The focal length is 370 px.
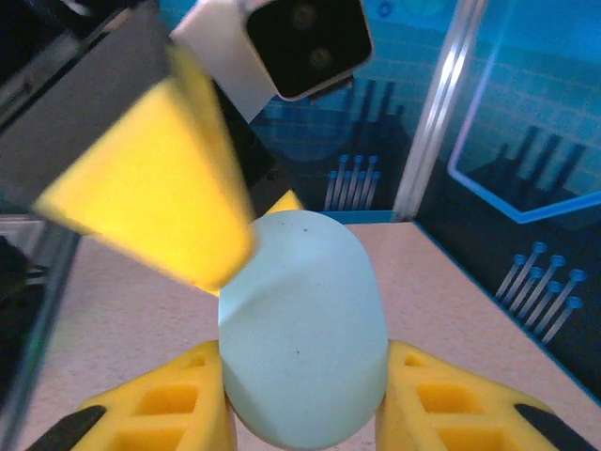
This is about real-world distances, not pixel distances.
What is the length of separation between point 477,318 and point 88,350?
1.959 feet

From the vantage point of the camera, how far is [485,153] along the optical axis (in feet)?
2.373

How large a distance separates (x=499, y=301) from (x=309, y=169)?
46.7 cm

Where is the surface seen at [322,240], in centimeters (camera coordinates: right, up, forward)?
(0.6, -0.3, 10.0)

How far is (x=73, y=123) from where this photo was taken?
74mm

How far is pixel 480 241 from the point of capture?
2.432ft

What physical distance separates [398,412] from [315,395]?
0.021 meters

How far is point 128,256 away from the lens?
0.633 m

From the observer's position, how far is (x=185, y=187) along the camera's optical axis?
0.073m

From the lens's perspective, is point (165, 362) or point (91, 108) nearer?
point (91, 108)

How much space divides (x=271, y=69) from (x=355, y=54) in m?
0.032

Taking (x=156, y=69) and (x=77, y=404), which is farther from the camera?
(x=77, y=404)

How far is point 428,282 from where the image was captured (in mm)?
698

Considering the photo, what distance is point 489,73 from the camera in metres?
0.706

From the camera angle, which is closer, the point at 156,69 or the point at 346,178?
the point at 156,69

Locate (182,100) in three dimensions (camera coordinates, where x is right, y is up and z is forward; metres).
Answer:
(-0.024, 0.026, 0.074)

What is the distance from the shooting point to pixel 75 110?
0.249 feet

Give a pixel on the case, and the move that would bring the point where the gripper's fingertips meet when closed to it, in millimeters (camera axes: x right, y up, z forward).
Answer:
[300, 329], offset (-2, 12, -8)
